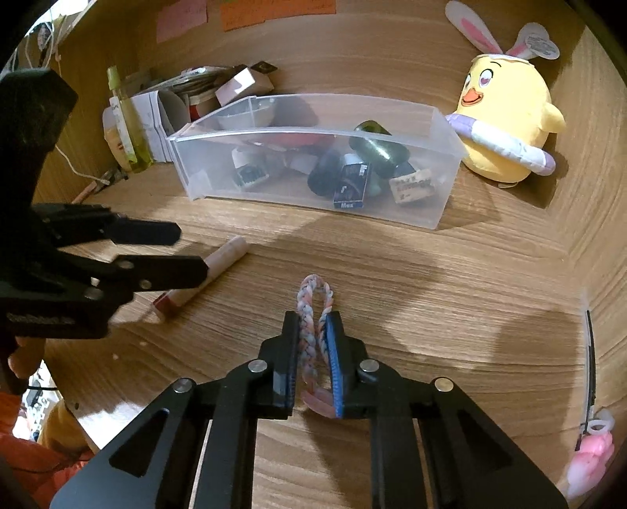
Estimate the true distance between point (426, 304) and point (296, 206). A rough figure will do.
about 138 mm
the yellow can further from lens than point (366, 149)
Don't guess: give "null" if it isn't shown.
null
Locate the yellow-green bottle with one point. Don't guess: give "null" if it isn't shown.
(125, 117)
